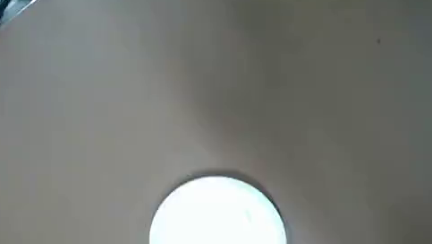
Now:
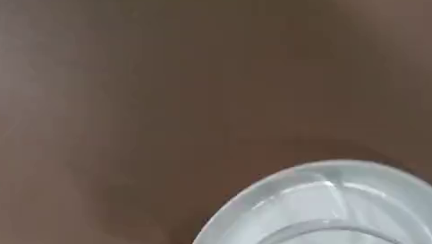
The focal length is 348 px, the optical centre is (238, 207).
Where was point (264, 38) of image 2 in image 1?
[229, 127]
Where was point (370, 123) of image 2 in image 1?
[259, 175]
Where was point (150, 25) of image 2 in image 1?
[187, 107]
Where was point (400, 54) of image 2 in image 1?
[279, 152]
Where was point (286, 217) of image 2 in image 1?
[213, 199]
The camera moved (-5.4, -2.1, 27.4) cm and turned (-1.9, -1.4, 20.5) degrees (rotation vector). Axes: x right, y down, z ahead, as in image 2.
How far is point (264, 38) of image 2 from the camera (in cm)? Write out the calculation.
Same point in image 1: (229, 127)
Lens distortion: small
Without the rotation = (229, 127) rotated by (1.9, 1.4, -20.5) degrees = (208, 122)
Parallax in y = 122 − 38 = 84 px
Pixels from centre = 122 − 207 = -85 px
Depth = (focal length × move down − pixels from centre × move ahead) / parallax = (348 × (-2.1) − (-85) × 27.4) / 84 = (-730.8 − (-2329)) / 84 = 1598.2 / 84 = 19.0 cm
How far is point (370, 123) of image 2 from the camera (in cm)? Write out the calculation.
Same point in image 1: (259, 175)
Lens distortion: small
Without the rotation = (259, 175) rotated by (1.9, 1.4, -20.5) degrees = (253, 157)
Parallax in x = 253 − 370 = -117 px
Pixels from centre = 253 − 238 = 15 px
Depth = (focal length × move right − pixels from centre × move ahead) / parallax = (348 × (-5.4) − 15 × 27.4) / (-117) = (-1879.2 − 411) / (-117) = -2290.2 / (-117) = 19.6 cm
